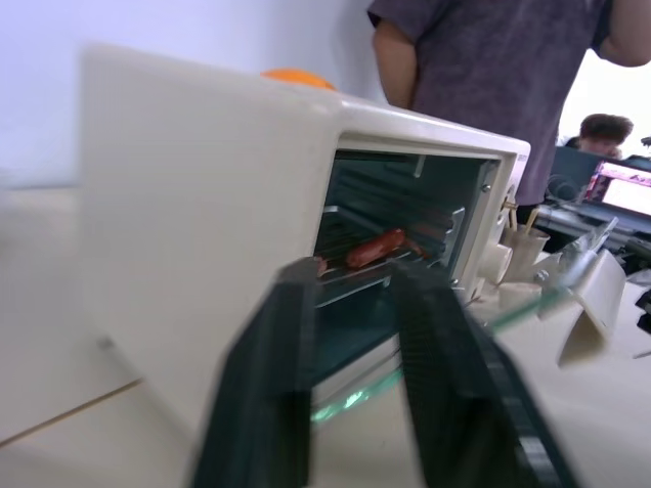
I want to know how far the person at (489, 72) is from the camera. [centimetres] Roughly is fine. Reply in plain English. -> About 81 centimeters.
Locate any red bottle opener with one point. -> I can't find the red bottle opener in this picture.
